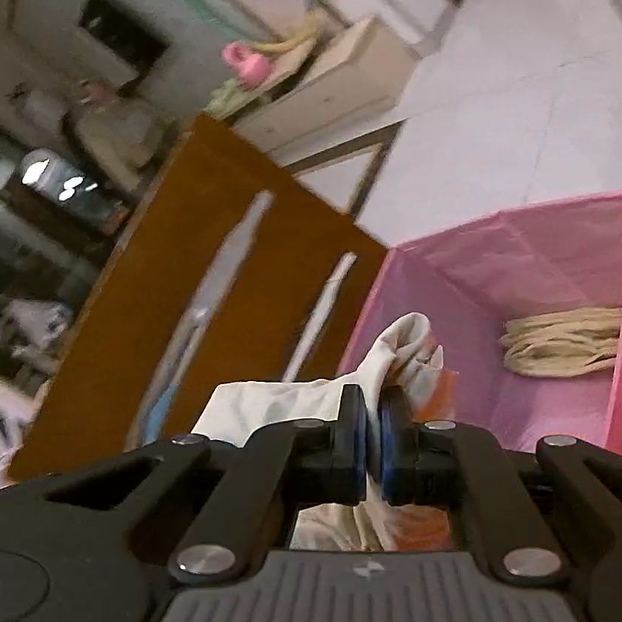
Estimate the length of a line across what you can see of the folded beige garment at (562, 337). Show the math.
True size ≈ 7.6 cm
Endpoints: (558, 311), (570, 379)
Apparent size = √((570 - 558)² + (379 - 311)²) = 69 px
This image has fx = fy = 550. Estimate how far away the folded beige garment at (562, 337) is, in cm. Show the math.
Depth = focal length · true size / apparent size = 550 · 7.6 / 69 = 60.6 cm
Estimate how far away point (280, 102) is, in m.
2.967
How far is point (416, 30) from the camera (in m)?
2.567
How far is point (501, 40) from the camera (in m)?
2.139
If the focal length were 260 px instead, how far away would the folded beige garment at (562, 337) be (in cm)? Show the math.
Depth = focal length · true size / apparent size = 260 · 7.6 / 69 = 28.6 cm
